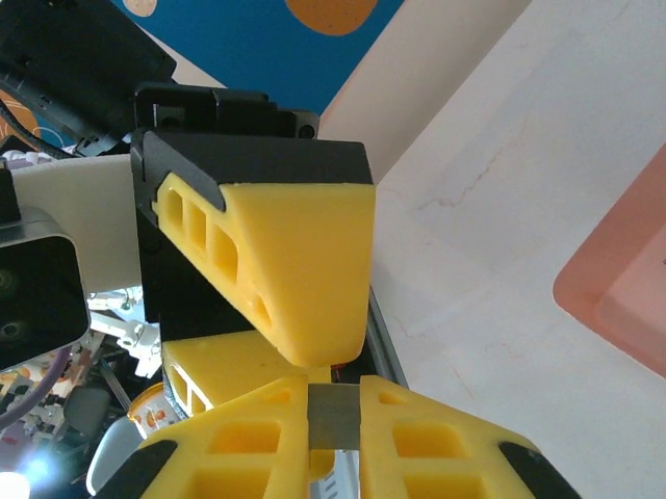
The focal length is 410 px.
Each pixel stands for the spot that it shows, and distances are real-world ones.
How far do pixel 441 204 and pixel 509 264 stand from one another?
0.502ft

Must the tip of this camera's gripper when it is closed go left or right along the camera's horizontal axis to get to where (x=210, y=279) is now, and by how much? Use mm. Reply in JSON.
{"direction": "left", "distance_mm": 29}

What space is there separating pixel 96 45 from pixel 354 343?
6.43 inches

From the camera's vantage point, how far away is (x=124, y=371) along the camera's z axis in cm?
263.2

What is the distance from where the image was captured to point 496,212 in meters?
0.424

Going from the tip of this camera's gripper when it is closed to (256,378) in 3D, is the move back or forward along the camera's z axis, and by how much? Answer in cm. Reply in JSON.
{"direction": "forward", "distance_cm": 3.0}

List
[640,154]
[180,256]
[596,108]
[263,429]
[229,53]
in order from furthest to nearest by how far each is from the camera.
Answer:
[229,53] → [596,108] → [640,154] → [180,256] → [263,429]

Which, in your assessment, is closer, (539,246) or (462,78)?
(539,246)

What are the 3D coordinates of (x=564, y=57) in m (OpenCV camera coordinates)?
(0.263, -0.216, 0.455)

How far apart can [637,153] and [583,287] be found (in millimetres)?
132

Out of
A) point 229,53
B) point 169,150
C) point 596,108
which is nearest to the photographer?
point 169,150

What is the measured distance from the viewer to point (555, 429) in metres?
0.276

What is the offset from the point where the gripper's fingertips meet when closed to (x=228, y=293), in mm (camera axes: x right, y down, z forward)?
(-24, -24, -4)

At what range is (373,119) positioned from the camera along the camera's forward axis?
2.281ft

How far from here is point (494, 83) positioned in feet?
1.788

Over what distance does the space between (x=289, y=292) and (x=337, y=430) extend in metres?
0.029

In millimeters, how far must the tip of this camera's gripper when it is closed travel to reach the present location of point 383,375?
354

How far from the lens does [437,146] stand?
0.586 metres

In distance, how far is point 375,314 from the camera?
0.506 meters

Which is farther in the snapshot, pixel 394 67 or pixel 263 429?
pixel 394 67

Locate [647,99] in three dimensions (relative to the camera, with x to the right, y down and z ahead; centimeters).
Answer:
(26.8, -12.7, 34.2)

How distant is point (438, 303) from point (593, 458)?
0.199 m

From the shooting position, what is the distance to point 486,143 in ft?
1.622

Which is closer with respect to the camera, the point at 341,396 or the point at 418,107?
the point at 341,396

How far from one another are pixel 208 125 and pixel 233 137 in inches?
1.60

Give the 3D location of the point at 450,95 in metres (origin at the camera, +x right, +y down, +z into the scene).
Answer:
(0.202, -0.263, 0.692)

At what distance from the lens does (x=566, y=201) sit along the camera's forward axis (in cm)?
36.0
